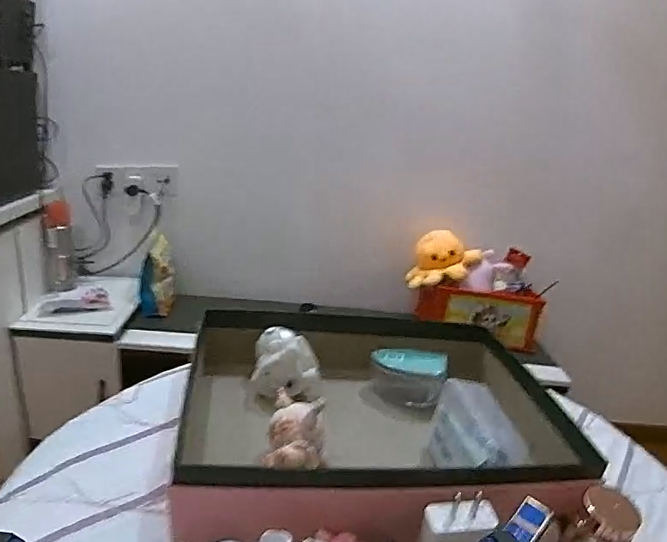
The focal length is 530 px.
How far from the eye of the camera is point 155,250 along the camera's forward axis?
1.36 meters

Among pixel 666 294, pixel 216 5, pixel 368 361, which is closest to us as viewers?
pixel 368 361

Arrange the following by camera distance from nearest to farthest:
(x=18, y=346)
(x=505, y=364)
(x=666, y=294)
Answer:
(x=505, y=364), (x=18, y=346), (x=666, y=294)

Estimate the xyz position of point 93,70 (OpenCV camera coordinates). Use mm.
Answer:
(-659, -621, 1360)

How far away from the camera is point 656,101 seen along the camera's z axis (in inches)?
57.94

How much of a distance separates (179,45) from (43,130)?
0.48 m

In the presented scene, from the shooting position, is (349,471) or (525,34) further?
(525,34)

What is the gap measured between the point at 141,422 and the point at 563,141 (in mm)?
1519

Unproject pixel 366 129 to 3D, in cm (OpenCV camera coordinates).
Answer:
(10.3, -40.5, 147.3)

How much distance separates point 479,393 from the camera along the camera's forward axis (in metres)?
0.36

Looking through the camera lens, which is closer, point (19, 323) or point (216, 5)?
point (19, 323)

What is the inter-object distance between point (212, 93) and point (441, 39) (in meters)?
0.67

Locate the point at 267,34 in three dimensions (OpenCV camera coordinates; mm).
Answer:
(-157, -672, 1379)

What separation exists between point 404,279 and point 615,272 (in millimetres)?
753

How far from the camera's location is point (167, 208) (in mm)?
1491

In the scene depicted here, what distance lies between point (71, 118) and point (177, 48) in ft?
1.22

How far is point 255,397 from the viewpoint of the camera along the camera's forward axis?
1.425 ft

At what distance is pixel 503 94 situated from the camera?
1.46 meters

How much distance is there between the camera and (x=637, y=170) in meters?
1.53

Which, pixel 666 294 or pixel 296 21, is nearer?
pixel 296 21

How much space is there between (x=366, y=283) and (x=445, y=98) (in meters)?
0.60

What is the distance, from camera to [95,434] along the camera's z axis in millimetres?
354

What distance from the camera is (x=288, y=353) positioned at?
0.42 metres
